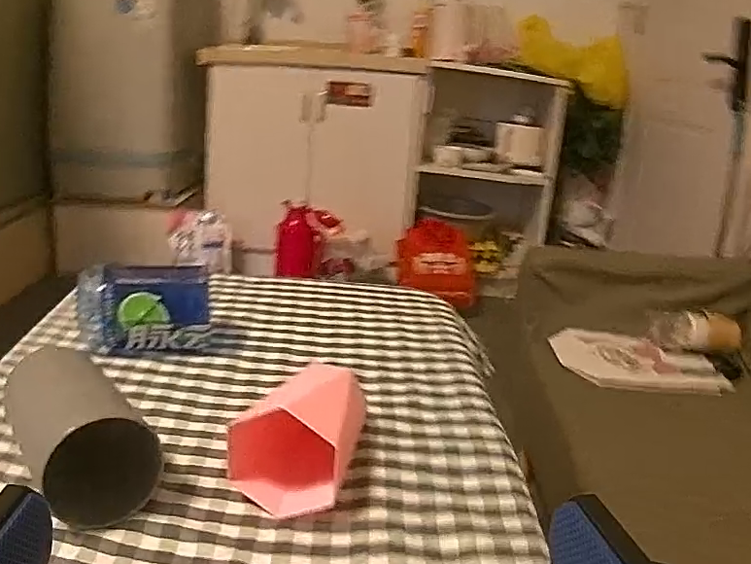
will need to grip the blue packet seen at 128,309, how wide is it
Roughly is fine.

3 inches

